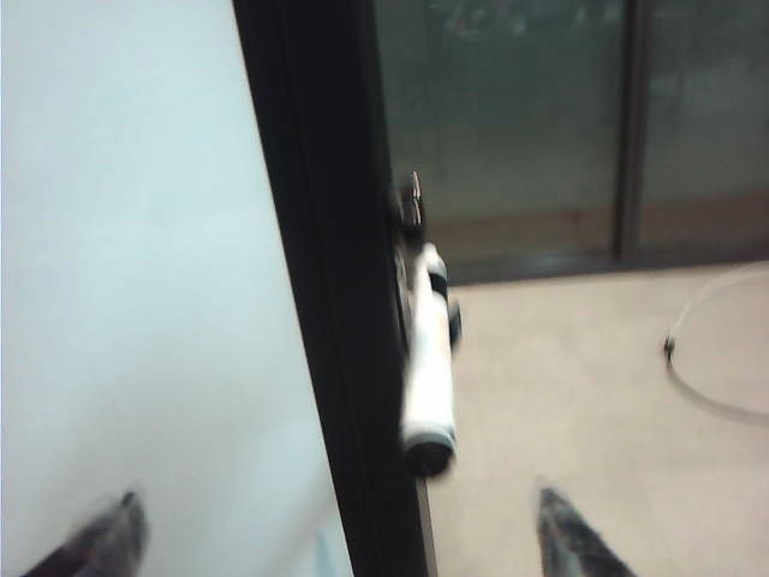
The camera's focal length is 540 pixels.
<question>Determine whether the gripper is lined up with the door handle at column 429, row 362 to a tolerance of 1 in. (Y/N)</question>
<answer>N</answer>
<question>How far into the scene is the door handle at column 429, row 362, counting from the camera?</question>
<answer>7.1 in</answer>
